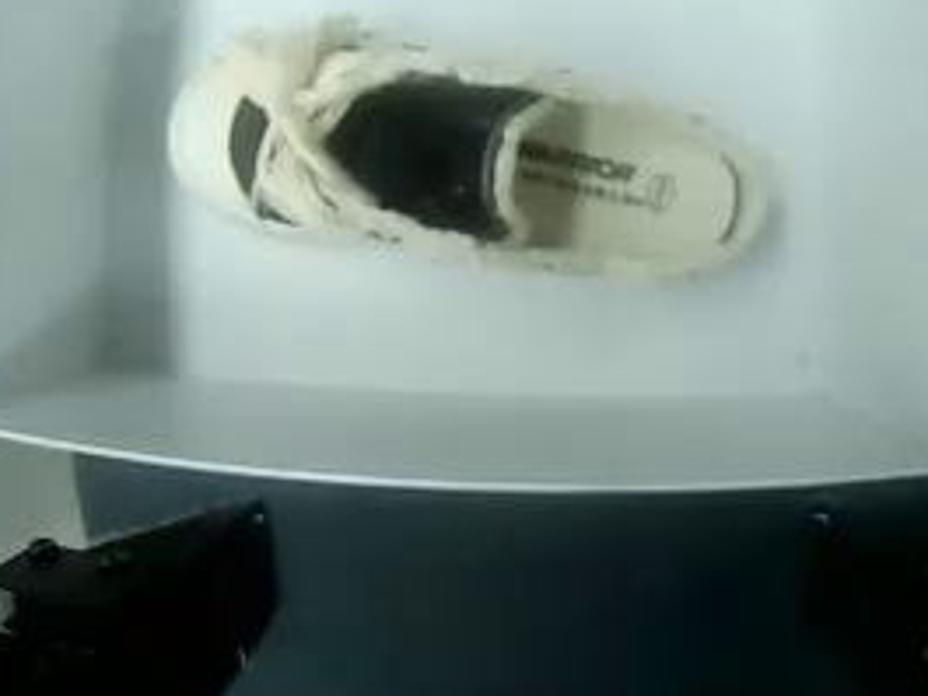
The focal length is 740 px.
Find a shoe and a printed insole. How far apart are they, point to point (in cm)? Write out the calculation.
Shoe: at (330, 131), depth ~ 27.8 cm
Printed insole: at (611, 180), depth ~ 31.7 cm
Gap across the image ~ 11.3 cm
Depth gap = 31.7 - 27.8 = 3.9 cm
Total distance = sqrt(gap across the image**2 + depth gap**2) = sqrt(11.3**2 + 3.9**2) = 12.0 cm
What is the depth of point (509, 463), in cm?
22.7
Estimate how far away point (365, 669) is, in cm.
34.9
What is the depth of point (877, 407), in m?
0.27
